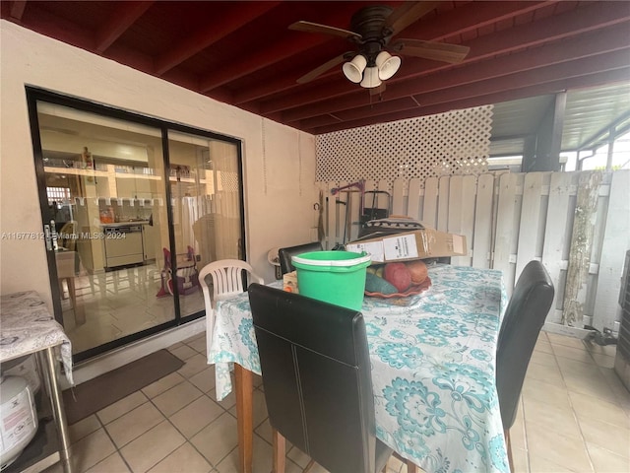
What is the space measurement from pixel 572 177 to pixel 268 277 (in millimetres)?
3513

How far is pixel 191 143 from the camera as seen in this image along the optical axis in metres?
2.77

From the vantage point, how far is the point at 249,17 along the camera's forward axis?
148cm

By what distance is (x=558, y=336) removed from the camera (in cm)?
267

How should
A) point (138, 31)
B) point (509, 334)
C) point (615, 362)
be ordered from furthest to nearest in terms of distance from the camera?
point (615, 362)
point (138, 31)
point (509, 334)

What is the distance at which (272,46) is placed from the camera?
187cm

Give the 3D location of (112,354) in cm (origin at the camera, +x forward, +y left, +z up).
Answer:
(219, 172, -100)

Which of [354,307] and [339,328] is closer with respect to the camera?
[339,328]

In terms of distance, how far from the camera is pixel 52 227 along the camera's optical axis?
6.09 feet

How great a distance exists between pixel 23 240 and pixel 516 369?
9.07 feet

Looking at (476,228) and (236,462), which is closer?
(236,462)

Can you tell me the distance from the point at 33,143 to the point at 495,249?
4182mm

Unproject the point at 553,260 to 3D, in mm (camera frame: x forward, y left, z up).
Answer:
(2682, -2478, -250)

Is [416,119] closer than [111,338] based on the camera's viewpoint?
No

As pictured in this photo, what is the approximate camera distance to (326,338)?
73cm

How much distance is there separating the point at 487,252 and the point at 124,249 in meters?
3.95

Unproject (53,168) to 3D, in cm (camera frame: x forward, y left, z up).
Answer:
(189, 191, 49)

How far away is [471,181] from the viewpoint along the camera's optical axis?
2.99m

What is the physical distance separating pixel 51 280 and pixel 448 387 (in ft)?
8.19

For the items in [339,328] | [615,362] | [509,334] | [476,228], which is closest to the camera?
[339,328]

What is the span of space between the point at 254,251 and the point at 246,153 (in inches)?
47.8

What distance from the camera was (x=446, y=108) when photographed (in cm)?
304

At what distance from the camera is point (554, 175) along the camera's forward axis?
8.57 feet
